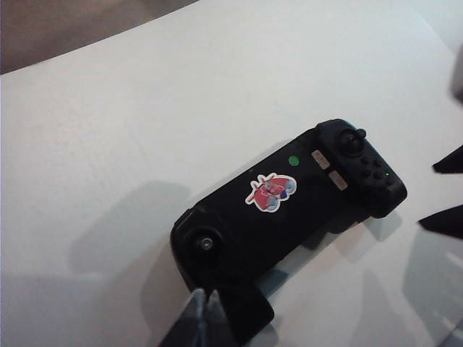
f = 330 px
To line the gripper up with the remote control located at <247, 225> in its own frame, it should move 1.6 cm right and 9.0 cm down.
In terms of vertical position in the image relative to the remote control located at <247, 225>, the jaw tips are further down.
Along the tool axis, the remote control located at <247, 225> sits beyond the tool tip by 15.3 cm.
